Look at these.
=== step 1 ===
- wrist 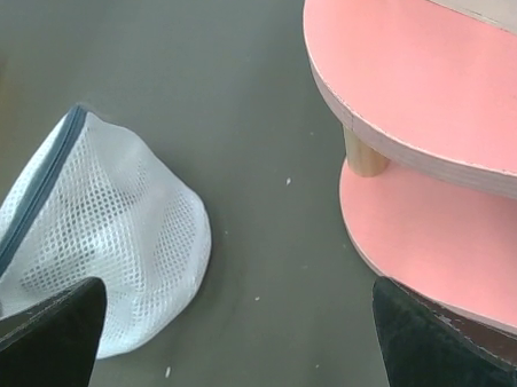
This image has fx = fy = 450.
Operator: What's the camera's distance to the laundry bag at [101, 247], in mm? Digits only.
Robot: 289
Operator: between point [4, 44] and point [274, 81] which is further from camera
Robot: point [4, 44]
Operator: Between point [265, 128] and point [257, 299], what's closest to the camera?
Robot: point [257, 299]
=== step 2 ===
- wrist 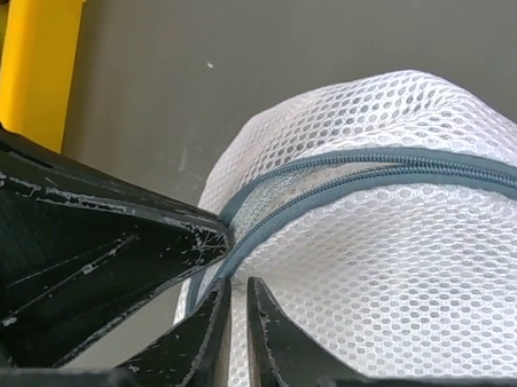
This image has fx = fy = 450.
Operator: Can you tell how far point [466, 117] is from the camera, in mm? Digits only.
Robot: 151
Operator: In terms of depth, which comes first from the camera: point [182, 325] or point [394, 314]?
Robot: point [182, 325]
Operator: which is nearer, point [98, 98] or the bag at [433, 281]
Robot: bag at [433, 281]
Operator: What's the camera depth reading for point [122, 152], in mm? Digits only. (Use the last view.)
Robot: 295
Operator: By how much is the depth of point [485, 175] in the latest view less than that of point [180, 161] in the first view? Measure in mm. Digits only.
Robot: 294
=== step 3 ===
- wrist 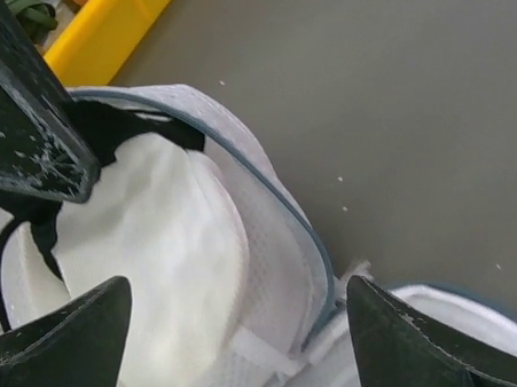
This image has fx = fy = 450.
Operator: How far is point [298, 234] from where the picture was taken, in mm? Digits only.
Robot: 193
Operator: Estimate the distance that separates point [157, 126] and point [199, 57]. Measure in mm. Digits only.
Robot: 222
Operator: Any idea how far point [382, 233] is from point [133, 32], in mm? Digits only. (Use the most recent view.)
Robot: 269
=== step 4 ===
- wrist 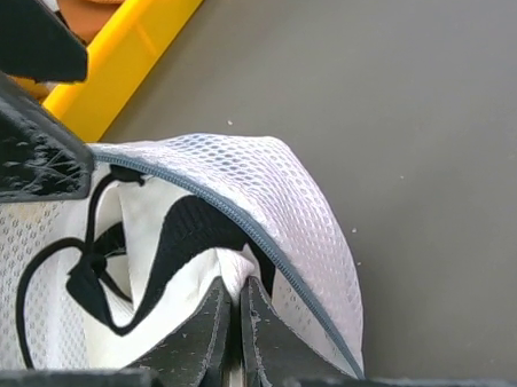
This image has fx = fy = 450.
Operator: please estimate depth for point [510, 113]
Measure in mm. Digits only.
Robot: 276
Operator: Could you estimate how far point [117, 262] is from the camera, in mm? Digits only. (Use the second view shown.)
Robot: 140
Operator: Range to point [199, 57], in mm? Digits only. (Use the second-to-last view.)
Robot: 371
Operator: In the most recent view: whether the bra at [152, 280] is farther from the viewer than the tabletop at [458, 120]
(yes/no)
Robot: No.
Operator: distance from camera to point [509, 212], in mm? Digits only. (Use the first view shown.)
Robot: 305
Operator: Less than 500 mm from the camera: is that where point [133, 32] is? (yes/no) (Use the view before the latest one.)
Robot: Yes.
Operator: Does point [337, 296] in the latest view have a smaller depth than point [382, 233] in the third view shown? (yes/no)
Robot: Yes.
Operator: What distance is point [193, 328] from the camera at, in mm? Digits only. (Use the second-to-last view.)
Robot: 174
